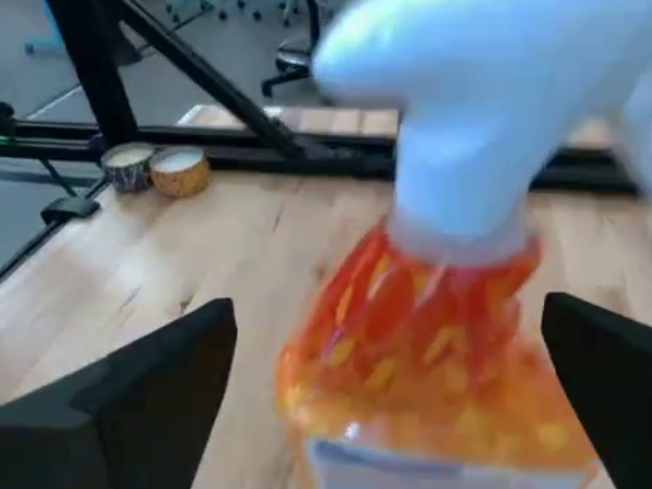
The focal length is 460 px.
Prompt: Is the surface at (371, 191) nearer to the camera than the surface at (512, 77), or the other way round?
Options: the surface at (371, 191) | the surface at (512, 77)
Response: the surface at (512, 77)

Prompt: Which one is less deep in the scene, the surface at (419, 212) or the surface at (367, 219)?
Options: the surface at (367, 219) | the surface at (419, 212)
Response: the surface at (419, 212)

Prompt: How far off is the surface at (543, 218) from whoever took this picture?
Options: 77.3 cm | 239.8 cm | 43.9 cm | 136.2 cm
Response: 43.9 cm

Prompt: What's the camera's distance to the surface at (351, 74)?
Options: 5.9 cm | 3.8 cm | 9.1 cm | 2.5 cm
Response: 9.1 cm

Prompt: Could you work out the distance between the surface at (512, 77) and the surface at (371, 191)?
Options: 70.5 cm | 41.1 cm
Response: 41.1 cm

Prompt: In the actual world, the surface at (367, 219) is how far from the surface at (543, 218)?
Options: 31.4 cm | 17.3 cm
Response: 17.3 cm

